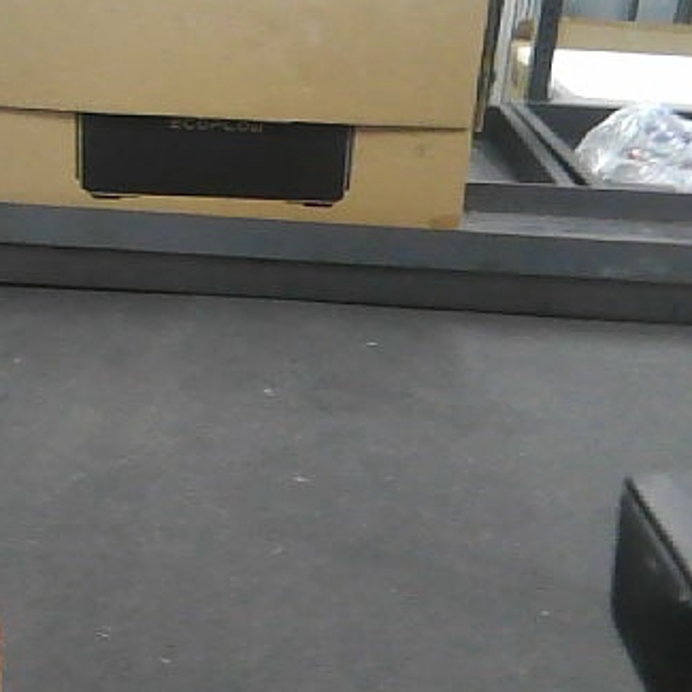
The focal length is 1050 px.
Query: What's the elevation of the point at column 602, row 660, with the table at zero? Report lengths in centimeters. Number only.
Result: 0.0
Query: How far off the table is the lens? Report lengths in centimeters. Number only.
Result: 39.1
